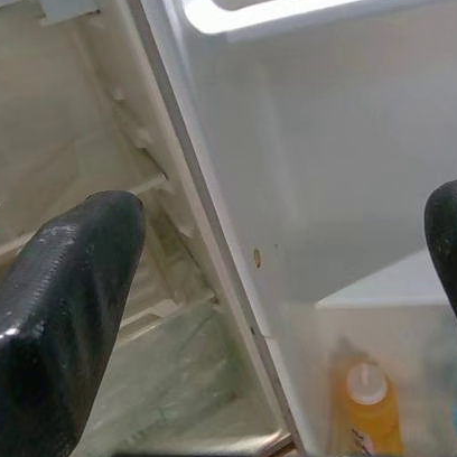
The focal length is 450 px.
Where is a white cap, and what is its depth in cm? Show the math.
Location: (365, 378)
Opposite edges: (366, 362), (366, 404)
Size in pixels = 404 - 362 = 42 px
Physical size ≈ 3.8 cm
Depth = focal length * physical size / size in pixels = 450 * 3.8 / 42 = 40.7 cm
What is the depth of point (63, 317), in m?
0.062
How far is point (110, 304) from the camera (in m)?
0.082
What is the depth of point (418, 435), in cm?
44.2
